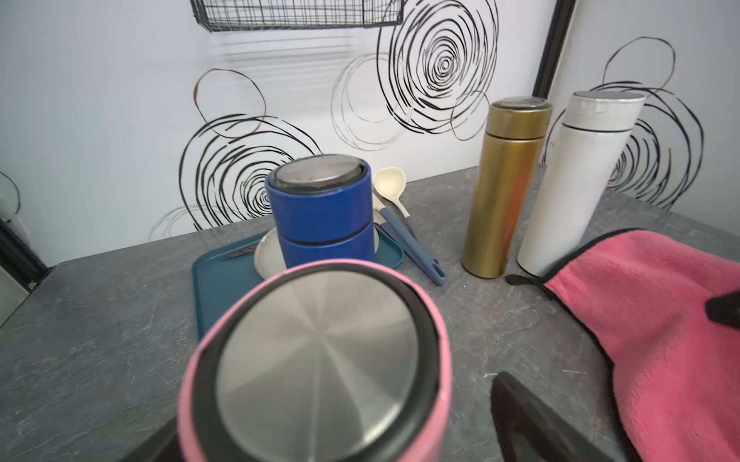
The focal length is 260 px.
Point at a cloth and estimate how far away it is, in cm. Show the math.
Pixel: (638, 286)
Edges: (623, 230), (623, 426)
Apparent size = 426 − 230 = 196 px
Actual size ≈ 18.9 cm
Distance = focal length × actual size ÷ apparent size = 260 × 18.9 ÷ 196 = 25.1 cm
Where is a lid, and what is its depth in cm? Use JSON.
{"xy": [520, 114], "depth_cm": 26.8}
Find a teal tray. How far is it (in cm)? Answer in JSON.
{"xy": [224, 272], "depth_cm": 42.2}
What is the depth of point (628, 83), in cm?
56.2
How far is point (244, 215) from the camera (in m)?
0.598
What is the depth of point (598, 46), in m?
0.593
